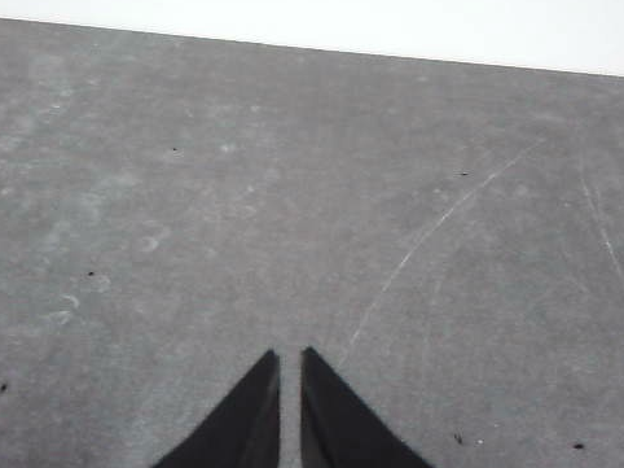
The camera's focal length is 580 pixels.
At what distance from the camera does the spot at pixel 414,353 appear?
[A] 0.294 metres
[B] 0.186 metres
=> A
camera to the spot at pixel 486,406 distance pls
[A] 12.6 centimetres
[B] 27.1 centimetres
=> B
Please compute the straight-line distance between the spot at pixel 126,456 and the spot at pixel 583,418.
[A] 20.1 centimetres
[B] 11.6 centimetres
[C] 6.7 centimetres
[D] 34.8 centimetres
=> A
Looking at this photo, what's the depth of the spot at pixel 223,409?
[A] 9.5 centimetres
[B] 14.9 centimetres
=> A
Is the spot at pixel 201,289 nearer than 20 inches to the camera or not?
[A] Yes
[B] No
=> A
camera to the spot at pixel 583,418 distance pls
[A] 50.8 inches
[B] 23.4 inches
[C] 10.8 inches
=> C
